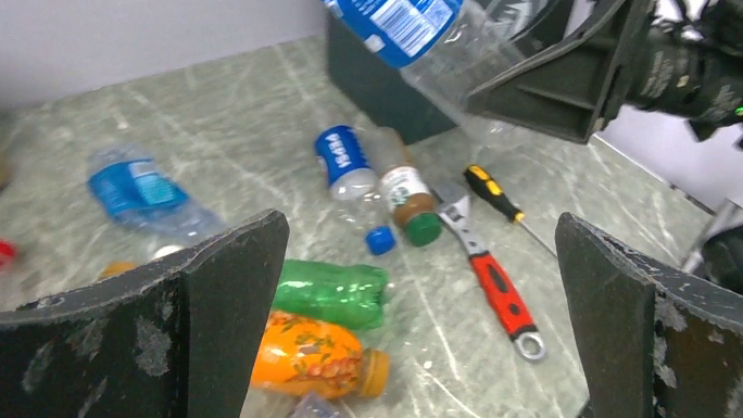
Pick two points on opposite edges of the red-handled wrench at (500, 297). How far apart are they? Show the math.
Real size ≈ 24.6 cm
Opposite edges: (442, 182), (533, 361)
Size in the image = sqrt((533 - 442)^2 + (361 - 182)^2) = 201 px
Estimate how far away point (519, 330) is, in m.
0.495
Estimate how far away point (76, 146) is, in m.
0.558
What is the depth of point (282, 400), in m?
0.407
